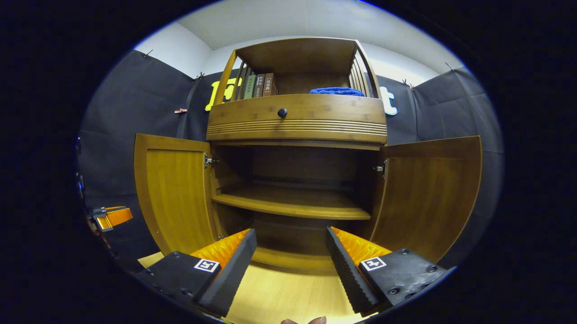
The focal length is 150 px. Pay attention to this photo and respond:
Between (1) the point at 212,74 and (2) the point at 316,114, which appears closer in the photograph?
(2) the point at 316,114

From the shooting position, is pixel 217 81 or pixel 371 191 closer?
pixel 371 191

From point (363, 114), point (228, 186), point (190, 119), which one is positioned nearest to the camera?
point (363, 114)

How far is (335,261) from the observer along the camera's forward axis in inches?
3.82

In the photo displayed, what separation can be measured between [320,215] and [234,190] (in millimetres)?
418

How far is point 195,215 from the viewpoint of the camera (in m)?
0.40

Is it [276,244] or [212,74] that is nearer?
[276,244]

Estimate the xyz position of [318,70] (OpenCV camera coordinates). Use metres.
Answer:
(0.164, -0.613, 0.641)

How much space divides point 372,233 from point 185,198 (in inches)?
22.87

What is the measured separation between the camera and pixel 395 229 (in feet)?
0.76

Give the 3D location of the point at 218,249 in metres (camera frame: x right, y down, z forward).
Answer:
(-0.059, 0.080, 0.091)

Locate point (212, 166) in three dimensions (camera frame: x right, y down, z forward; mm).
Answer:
(-289, 3, 492)

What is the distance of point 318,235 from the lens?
703 millimetres

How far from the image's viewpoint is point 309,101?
0.36 metres

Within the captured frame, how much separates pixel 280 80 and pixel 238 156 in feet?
1.80

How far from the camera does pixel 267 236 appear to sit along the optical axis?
2.211 feet

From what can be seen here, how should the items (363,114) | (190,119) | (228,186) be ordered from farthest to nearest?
(190,119) → (228,186) → (363,114)

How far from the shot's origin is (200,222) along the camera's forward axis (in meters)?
0.41

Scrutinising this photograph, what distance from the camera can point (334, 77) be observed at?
659 mm

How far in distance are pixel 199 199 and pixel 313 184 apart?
573mm

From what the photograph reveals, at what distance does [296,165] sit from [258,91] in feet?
1.63

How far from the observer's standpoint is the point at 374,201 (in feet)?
1.20

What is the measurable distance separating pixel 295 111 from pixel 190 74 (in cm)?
133.2
